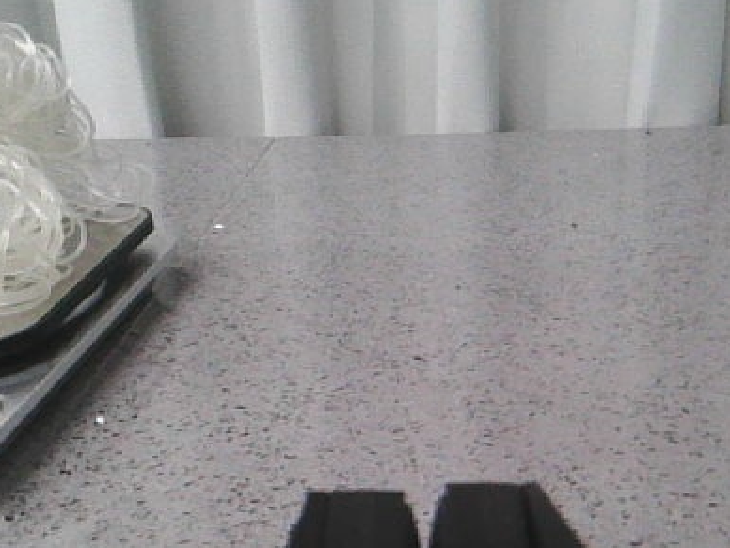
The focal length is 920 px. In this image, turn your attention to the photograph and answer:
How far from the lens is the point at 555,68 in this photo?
695 mm

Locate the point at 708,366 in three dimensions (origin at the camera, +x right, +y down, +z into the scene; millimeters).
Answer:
(129, 35, 343)

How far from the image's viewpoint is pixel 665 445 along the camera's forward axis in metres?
0.296

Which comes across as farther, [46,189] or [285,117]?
[285,117]

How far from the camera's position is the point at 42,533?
0.273 meters

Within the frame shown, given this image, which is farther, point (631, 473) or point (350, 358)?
point (350, 358)

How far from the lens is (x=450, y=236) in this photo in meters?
0.487

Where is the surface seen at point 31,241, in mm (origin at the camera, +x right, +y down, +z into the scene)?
(-125, -12, 356)

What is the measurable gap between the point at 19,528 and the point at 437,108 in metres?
0.492

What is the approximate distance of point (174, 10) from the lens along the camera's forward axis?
0.699 m

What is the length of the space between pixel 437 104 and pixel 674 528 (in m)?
0.484

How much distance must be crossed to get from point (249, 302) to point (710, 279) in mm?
209

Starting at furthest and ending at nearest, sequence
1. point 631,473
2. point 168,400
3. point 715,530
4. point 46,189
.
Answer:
point 46,189 > point 168,400 > point 631,473 > point 715,530

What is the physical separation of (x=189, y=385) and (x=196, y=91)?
1.374 feet

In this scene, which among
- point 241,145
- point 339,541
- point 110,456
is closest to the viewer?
point 339,541

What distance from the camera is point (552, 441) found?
0.301m

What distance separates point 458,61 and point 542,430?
423 mm

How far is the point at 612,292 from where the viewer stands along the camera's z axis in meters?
0.409

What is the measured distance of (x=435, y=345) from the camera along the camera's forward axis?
370 mm

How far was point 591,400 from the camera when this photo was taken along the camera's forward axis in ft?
1.065

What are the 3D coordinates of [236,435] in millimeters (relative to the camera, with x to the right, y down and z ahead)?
(-44, 55, 316)

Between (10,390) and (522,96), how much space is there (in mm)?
488

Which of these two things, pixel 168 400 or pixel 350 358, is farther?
pixel 350 358
